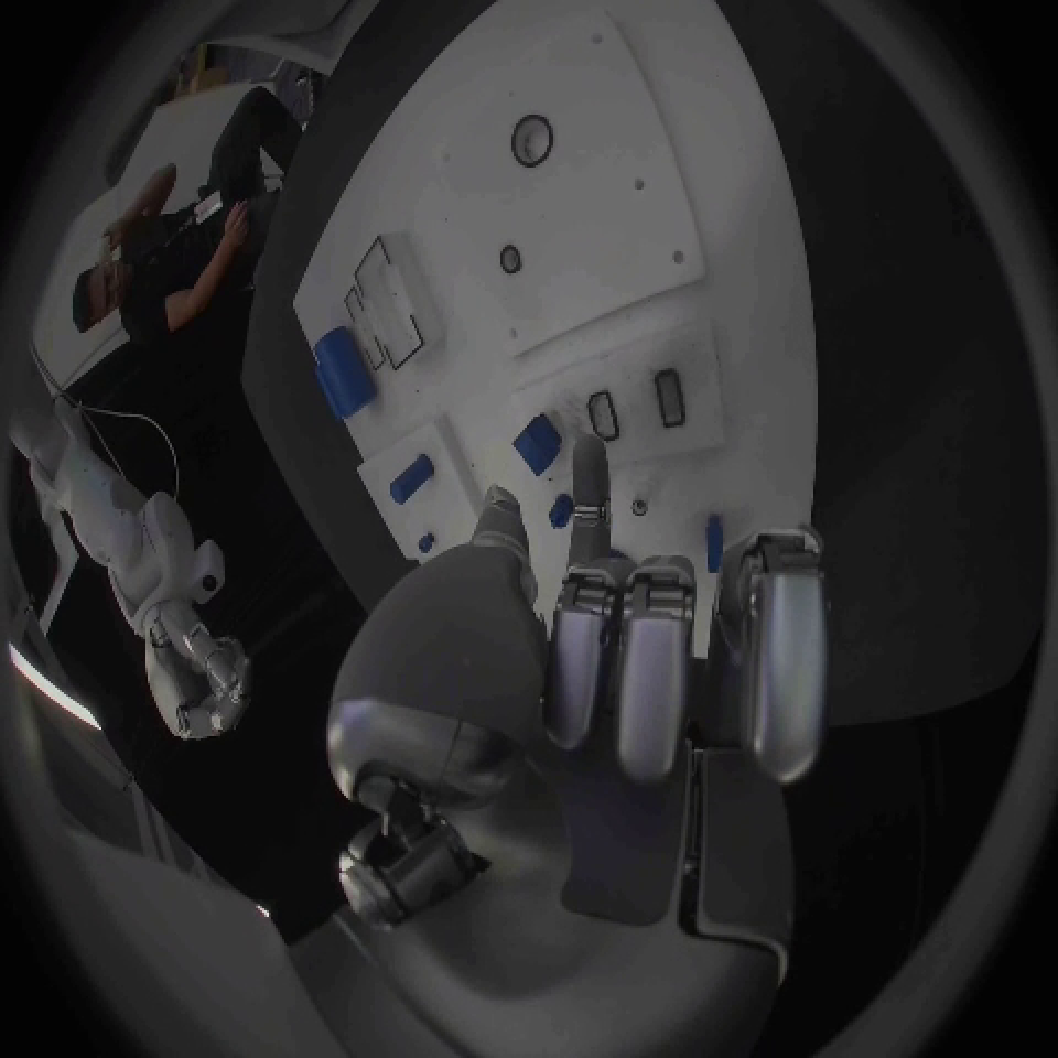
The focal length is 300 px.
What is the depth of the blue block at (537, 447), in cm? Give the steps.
Actual size ≈ 2.4 cm
Edges: (525, 460), (554, 430)
Size in the image = √((554 - 525)² + (460 - 430)²) = 42 px
Distance from the camera = focal length × actual size / size in the image = 300 × 2.4 / 42 = 17.1 cm
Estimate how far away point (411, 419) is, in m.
0.24
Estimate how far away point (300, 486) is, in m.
0.47
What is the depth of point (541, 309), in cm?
14.2
